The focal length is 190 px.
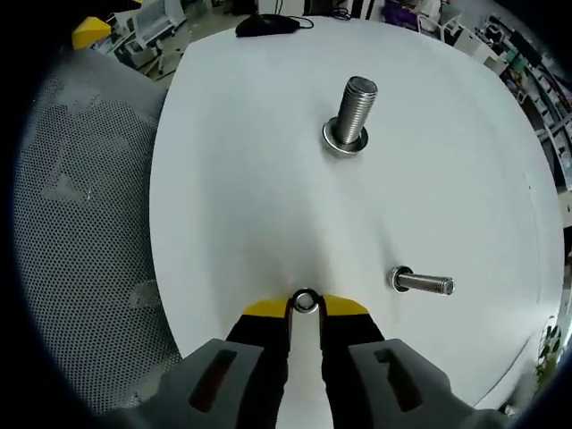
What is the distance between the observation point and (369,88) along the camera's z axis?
85 mm

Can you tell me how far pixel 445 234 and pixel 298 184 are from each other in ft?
0.456

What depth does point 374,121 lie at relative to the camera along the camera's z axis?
157mm

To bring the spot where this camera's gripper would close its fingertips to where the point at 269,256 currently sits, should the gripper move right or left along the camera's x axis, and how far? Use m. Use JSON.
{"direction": "left", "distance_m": 0.031}

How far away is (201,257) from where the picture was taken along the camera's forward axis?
0.131m

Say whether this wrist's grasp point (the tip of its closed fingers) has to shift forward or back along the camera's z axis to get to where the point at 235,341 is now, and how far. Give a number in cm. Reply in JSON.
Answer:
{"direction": "back", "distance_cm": 6.8}

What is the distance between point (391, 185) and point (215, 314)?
17.4 centimetres

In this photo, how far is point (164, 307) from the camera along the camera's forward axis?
0.121 metres

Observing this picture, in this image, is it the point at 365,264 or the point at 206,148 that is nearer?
the point at 365,264

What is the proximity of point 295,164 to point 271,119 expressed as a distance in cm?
5.4

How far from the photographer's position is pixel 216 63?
190 mm

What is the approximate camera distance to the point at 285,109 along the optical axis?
0.161m

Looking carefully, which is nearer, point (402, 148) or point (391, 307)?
point (391, 307)

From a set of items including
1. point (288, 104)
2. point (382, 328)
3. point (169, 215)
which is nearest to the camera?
point (382, 328)

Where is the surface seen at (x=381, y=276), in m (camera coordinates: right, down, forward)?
(0.063, 0.046, 0.126)

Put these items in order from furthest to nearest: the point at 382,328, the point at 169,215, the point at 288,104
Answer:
the point at 288,104, the point at 169,215, the point at 382,328

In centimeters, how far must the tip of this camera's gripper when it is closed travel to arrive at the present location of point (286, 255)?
3.3

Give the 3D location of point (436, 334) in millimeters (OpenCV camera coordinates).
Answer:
(128, 110, 110)

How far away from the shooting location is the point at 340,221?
136mm

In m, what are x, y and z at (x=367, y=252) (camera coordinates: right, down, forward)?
(0.052, 0.028, 0.130)

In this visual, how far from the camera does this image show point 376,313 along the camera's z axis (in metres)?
0.119

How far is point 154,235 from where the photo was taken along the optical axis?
13.5cm

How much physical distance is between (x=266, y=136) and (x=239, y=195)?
57mm

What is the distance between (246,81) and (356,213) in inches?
7.39

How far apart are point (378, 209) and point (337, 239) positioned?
0.134ft

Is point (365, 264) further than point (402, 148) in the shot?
No

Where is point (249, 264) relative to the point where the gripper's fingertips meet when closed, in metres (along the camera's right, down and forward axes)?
(-0.045, -0.020, 0.002)
